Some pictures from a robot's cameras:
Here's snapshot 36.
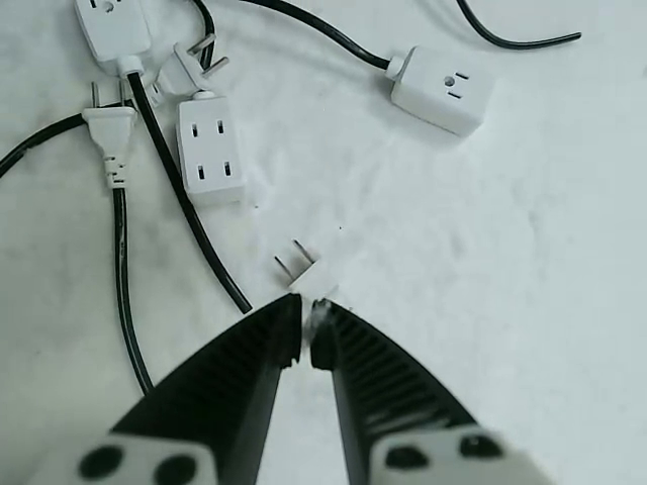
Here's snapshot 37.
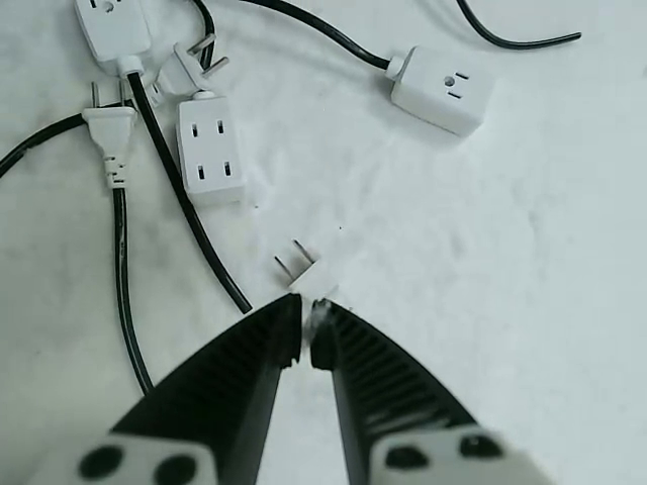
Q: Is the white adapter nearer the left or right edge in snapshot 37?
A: right
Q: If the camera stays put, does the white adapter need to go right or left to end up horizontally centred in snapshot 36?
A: left
